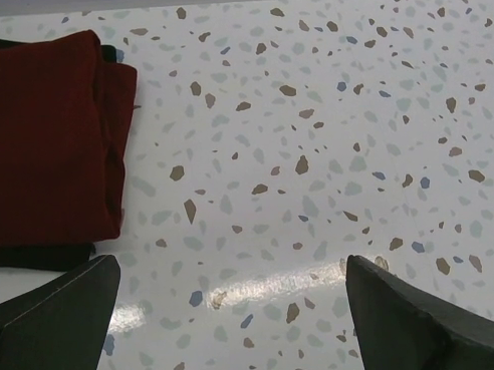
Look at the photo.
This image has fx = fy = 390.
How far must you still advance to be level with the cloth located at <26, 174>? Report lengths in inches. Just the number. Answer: 6.4
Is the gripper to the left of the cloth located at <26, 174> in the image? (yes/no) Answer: no
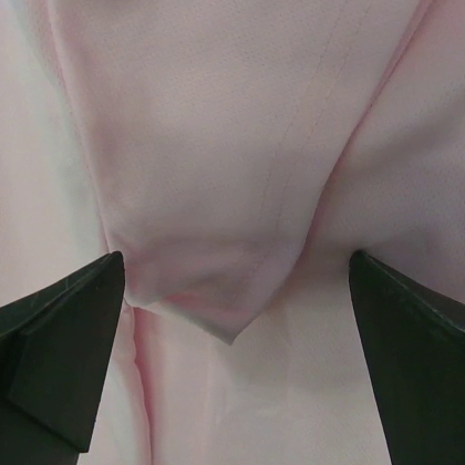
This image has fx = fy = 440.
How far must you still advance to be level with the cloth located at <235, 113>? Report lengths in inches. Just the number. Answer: 1.0
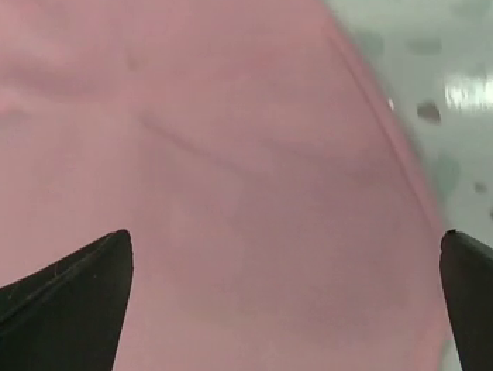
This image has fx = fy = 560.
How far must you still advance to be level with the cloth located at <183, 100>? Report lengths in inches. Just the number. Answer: 4.7
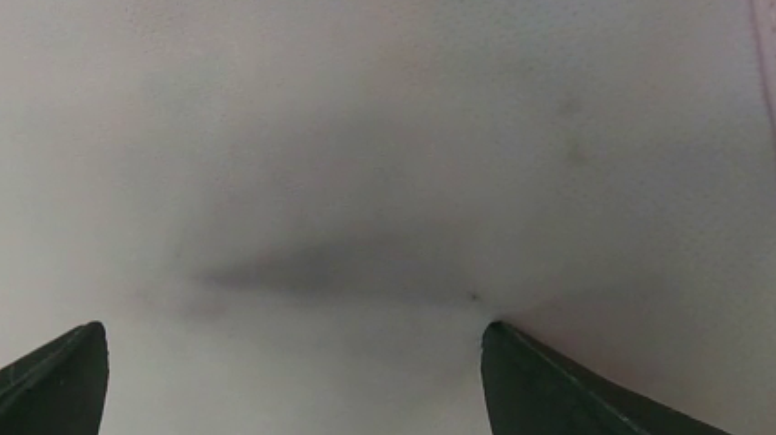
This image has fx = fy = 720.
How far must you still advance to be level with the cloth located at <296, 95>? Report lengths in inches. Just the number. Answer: 1.3
